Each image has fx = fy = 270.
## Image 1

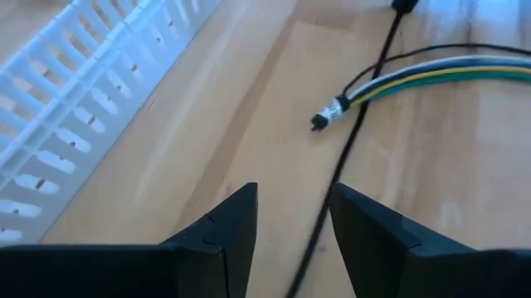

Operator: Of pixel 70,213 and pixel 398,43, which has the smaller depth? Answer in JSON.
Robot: {"answer": "pixel 70,213"}
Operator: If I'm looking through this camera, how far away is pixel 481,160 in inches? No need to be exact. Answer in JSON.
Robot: {"answer_in": 6}
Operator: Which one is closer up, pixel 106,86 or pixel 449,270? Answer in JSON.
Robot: {"answer": "pixel 449,270"}
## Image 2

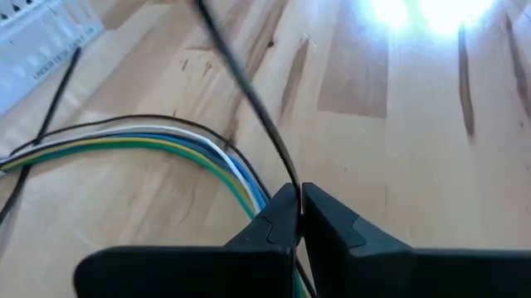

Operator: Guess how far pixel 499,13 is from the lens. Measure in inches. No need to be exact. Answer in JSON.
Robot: {"answer_in": 9}
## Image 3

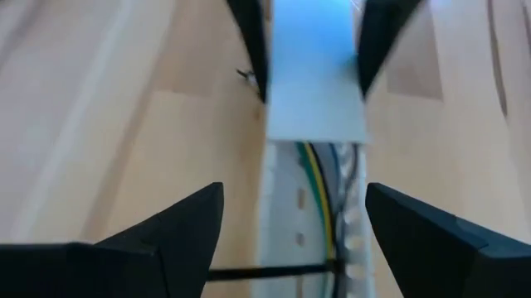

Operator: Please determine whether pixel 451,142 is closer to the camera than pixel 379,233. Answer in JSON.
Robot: {"answer": false}
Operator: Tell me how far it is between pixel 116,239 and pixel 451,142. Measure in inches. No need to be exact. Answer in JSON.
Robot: {"answer_in": 9}
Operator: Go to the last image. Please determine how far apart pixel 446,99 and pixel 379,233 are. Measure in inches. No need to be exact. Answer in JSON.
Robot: {"answer_in": 7}
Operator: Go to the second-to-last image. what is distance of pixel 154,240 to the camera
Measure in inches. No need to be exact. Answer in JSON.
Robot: {"answer_in": 6}
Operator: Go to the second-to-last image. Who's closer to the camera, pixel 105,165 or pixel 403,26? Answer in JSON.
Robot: {"answer": "pixel 105,165"}
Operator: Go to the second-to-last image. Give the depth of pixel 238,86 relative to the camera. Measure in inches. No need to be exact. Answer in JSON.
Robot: {"answer_in": 8}
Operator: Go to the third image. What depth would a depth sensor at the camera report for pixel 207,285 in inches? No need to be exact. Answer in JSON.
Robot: {"answer_in": 6}
